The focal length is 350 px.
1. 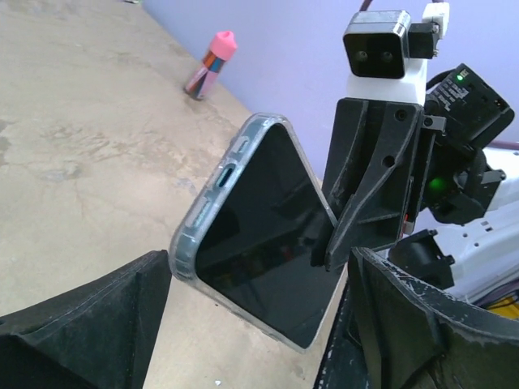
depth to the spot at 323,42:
28 inches.
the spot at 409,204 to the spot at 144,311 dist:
8 inches.
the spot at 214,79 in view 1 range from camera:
25 inches.
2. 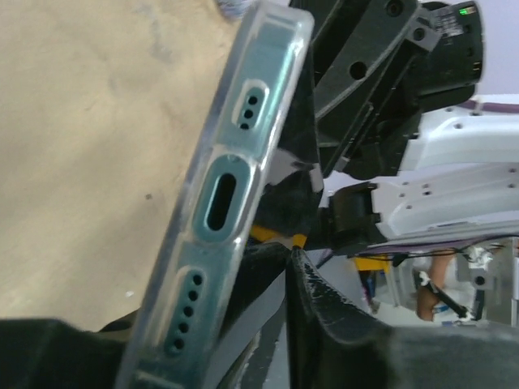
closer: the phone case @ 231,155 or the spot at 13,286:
The phone case @ 231,155.
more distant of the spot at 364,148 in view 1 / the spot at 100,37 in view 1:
The spot at 100,37 in view 1.
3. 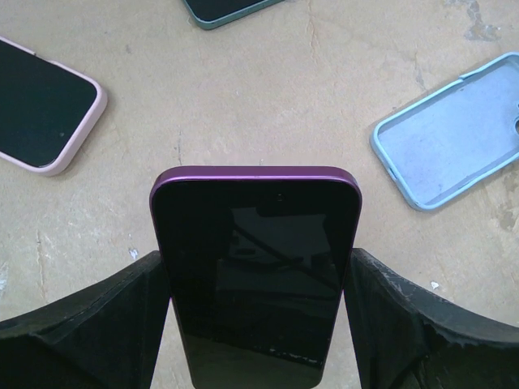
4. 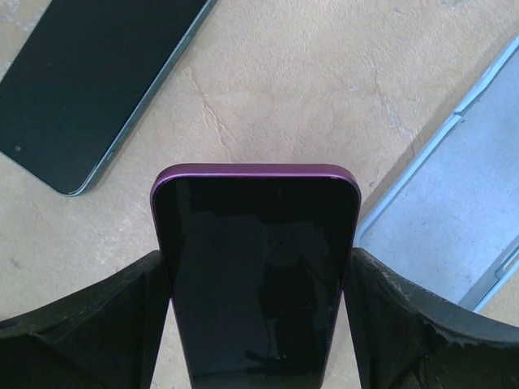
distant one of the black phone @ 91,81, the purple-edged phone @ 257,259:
The black phone.
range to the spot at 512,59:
7 inches.
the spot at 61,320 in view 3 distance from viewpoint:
3 inches.
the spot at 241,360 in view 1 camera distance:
14 inches.
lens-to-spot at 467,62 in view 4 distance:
7 inches.
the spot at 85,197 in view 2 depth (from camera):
10 inches.
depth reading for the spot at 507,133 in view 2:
11 inches.
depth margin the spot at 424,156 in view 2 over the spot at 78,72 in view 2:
2 inches.
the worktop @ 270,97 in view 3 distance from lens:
11 inches.
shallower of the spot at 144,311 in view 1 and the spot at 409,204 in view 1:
The spot at 144,311 in view 1.
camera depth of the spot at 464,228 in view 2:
27 inches.
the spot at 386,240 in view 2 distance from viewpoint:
18 inches.
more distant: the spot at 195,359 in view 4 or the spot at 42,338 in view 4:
The spot at 195,359 in view 4.
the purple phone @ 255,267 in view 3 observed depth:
5 inches.
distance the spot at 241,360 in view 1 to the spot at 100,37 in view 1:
22 inches.
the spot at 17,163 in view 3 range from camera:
9 inches.
